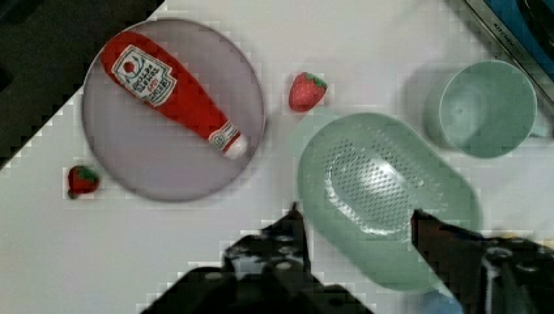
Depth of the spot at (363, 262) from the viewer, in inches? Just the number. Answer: 21
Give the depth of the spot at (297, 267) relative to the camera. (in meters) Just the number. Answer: 0.11
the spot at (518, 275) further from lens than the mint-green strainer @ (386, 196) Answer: No
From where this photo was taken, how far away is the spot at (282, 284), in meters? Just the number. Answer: 0.10
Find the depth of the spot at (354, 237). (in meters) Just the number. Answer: 0.55
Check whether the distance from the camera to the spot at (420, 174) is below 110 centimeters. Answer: Yes
